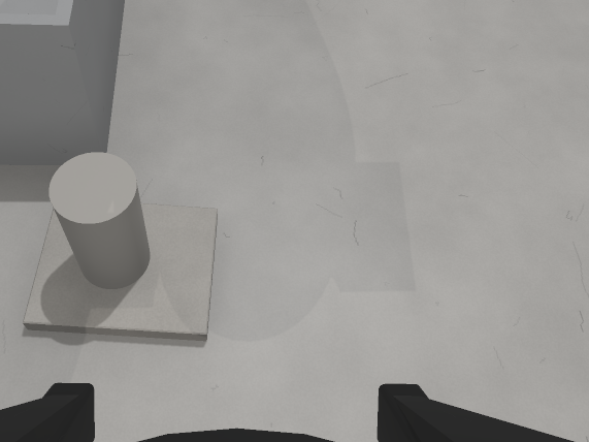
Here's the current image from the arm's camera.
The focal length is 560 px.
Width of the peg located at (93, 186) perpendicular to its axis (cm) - 3 cm
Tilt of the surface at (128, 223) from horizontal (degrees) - 90°
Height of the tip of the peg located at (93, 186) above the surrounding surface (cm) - 5 cm
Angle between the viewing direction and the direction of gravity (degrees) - 31°
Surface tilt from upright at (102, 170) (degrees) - 90°
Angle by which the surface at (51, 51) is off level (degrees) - 90°
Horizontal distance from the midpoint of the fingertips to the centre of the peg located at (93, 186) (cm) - 8 cm
